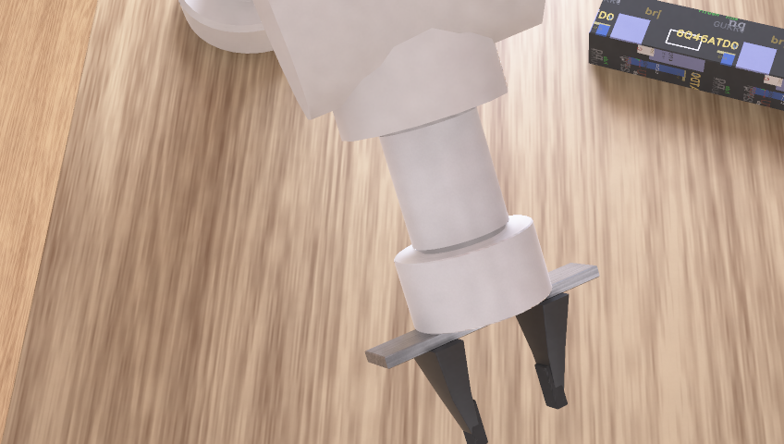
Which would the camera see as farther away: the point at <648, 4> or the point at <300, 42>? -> point at <648, 4>
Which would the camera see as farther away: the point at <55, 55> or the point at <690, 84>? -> point at <55, 55>
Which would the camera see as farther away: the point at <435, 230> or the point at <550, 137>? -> point at <550, 137>
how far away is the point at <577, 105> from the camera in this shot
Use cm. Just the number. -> 94.4
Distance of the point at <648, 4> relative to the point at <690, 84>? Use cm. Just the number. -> 6.9
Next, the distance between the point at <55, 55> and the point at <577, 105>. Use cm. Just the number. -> 150.2
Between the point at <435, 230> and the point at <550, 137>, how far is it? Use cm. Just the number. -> 39.7
